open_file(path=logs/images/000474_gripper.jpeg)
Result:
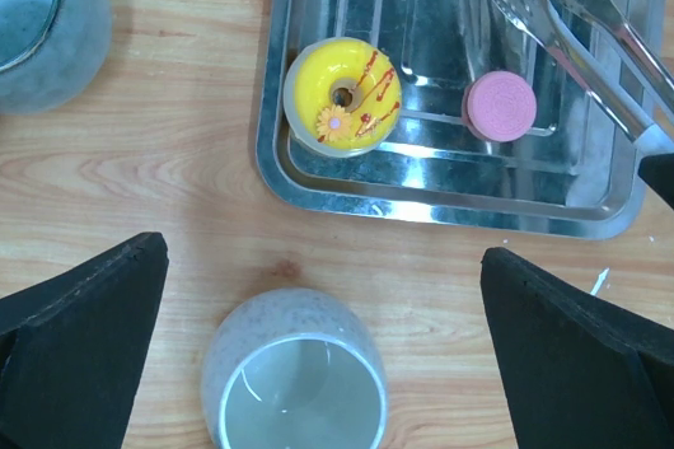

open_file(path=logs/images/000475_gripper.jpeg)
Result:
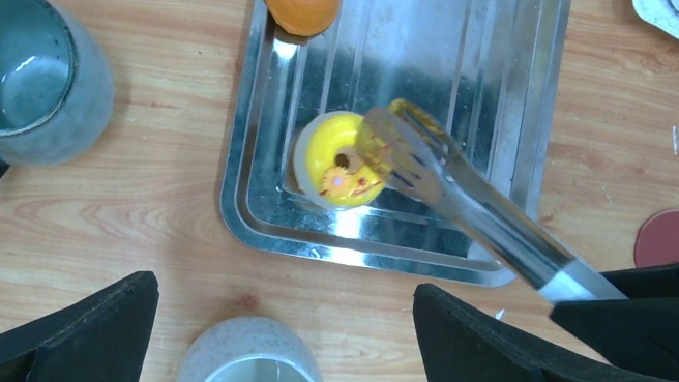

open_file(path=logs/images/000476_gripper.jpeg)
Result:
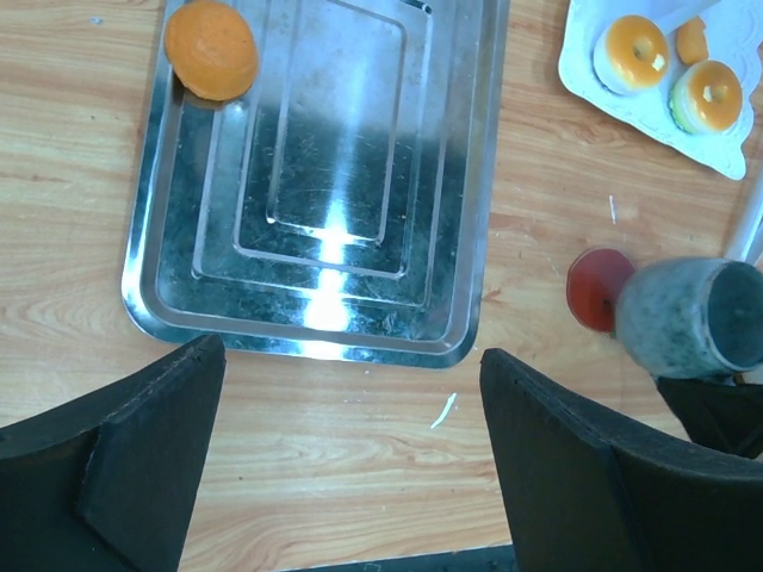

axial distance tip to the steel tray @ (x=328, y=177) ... 22.2 centimeters
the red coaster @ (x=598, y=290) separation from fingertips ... 38.4 centimeters
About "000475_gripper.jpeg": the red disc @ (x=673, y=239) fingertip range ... 44.6 centimeters
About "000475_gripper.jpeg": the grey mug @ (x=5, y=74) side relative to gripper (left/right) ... left
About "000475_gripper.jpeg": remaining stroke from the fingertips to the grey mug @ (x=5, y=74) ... 18.4 centimeters
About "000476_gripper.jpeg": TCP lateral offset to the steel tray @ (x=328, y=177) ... left by 2.2 centimeters
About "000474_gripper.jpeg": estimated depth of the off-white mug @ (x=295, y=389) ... 32.6 centimeters
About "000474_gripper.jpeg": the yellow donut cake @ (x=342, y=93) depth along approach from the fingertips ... 16.0 centimeters
